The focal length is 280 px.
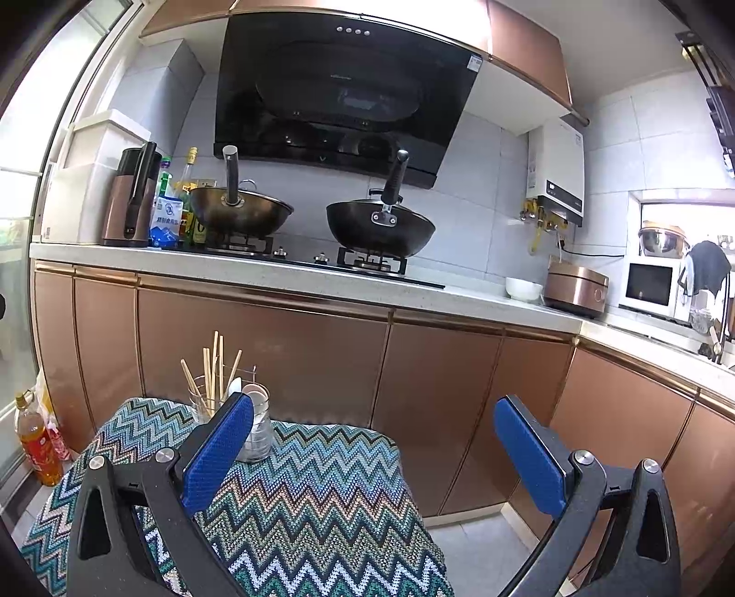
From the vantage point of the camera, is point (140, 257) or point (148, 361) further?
point (148, 361)

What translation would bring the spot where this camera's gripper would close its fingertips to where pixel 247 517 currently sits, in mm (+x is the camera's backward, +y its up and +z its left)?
(-172, -259, 184)

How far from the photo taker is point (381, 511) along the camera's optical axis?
1.203ft

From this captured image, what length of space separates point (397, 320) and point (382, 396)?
17.2cm

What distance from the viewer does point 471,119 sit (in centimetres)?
105.7

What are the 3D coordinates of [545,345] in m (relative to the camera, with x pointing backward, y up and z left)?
(-0.678, -0.088, -0.471)

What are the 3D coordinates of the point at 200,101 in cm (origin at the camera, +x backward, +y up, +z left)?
(-81.7, 94.8, 77.6)

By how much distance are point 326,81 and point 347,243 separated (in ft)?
1.737

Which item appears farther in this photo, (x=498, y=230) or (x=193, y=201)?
(x=498, y=230)

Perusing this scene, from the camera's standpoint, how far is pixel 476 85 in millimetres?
808

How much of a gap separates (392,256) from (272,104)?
612 millimetres

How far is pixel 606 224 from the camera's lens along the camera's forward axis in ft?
3.450

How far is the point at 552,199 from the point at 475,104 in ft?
1.838

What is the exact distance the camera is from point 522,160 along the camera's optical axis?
1.138m

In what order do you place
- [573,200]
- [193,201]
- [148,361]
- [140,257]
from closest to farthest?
[140,257] → [148,361] → [193,201] → [573,200]

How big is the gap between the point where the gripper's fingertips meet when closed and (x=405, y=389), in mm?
509

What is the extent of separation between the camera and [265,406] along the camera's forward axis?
0.427 m

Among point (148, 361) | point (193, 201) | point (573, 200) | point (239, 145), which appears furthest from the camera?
point (573, 200)

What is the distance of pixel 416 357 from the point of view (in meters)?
0.604

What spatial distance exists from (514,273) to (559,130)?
833 millimetres

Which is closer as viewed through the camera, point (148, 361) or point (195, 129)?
point (148, 361)

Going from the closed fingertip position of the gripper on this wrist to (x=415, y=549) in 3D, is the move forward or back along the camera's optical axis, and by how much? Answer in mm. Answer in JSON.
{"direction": "forward", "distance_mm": 164}

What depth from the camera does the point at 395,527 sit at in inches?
13.19

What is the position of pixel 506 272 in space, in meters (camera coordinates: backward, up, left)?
(-1.240, 0.196, -0.633)

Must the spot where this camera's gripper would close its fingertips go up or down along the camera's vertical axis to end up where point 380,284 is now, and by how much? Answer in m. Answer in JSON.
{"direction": "up", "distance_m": 0.092}

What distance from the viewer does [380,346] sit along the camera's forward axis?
0.582 metres

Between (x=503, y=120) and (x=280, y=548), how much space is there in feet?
5.311
